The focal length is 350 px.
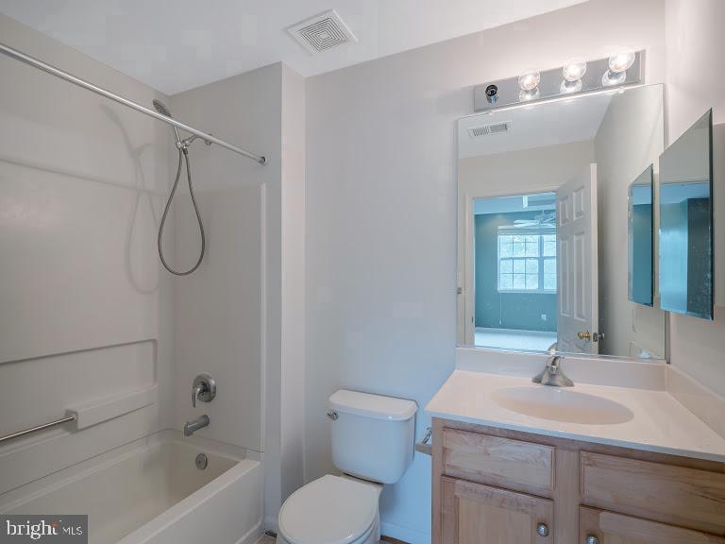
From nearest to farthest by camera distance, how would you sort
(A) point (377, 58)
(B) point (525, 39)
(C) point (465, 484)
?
(C) point (465, 484) → (B) point (525, 39) → (A) point (377, 58)

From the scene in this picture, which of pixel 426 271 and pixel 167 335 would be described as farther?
pixel 167 335

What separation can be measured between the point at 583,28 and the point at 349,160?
1183 millimetres

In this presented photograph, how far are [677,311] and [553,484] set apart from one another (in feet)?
2.28

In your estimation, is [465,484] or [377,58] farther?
[377,58]

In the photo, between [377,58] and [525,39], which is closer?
[525,39]

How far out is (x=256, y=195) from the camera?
1.93 metres

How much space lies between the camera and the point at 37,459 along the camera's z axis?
161cm

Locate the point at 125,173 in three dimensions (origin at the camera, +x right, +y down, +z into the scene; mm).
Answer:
(-1353, -562, 2014)

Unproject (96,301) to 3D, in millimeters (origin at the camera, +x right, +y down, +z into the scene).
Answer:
(-1397, 156, 1857)

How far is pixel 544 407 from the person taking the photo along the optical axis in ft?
4.70

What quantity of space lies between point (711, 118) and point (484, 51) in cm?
99

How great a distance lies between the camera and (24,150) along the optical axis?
5.24ft

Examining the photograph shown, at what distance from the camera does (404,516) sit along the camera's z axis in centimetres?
181

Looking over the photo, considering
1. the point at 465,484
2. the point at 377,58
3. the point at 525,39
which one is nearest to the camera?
the point at 465,484

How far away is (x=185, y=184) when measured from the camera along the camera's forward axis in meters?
2.21

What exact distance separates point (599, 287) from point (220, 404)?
2010mm

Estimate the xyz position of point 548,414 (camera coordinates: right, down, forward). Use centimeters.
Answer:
(75, 57, 142)

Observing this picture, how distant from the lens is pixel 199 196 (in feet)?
6.96

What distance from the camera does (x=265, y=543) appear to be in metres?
1.82

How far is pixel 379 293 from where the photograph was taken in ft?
6.14

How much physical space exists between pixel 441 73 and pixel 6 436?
254 cm

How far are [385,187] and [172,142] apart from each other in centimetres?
146
